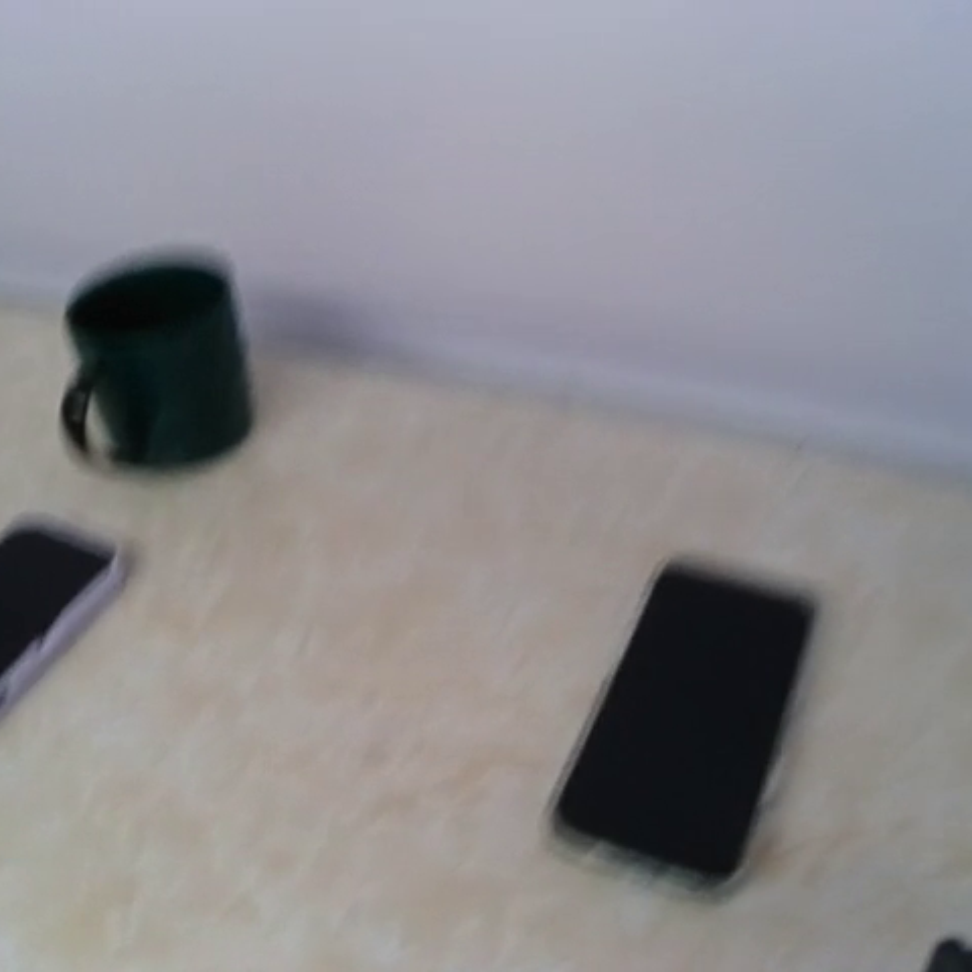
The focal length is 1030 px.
To fit around the green cup, the fingers should spread eight centimetres.
